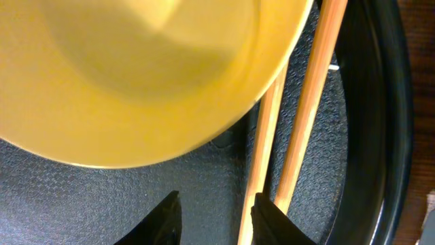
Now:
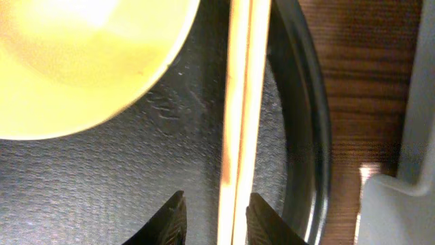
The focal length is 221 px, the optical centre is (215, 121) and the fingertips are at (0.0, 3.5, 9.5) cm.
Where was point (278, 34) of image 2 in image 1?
[354, 50]
